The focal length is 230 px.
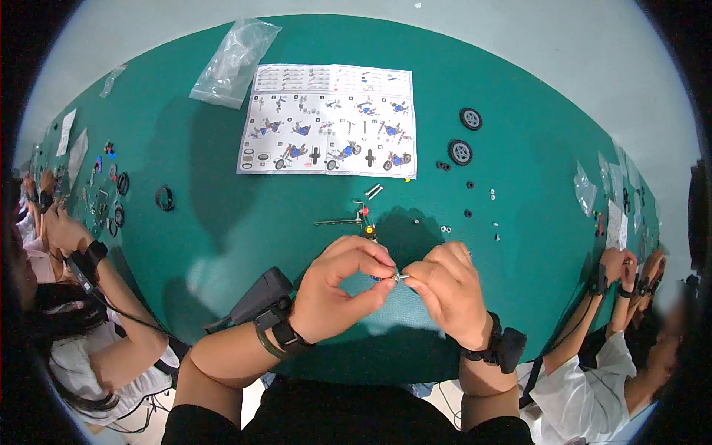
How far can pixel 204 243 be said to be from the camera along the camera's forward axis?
25.8cm

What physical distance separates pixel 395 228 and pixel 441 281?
10.9 centimetres

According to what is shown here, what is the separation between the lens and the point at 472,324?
0.195m

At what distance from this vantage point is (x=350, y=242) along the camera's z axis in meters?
0.219

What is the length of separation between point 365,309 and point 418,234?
0.419 ft

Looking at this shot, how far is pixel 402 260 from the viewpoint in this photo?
28.5 cm

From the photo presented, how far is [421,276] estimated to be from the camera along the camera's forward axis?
196mm

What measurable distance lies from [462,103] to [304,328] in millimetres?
365

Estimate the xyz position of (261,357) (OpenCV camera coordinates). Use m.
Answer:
(-0.102, 0.149, 0.193)

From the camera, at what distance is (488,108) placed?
29.8cm

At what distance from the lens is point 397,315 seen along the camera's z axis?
0.922 ft

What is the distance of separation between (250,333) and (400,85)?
0.372 metres

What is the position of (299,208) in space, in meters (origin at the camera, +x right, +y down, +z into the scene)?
(-0.072, -0.011, 0.272)

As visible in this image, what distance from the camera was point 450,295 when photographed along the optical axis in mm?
183

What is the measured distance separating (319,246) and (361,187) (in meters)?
0.087

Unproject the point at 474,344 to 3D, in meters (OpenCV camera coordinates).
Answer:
(0.134, 0.146, 0.207)

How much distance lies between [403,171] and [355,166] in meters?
0.061

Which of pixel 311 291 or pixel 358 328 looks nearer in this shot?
pixel 311 291

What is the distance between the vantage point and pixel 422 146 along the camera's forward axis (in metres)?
0.286
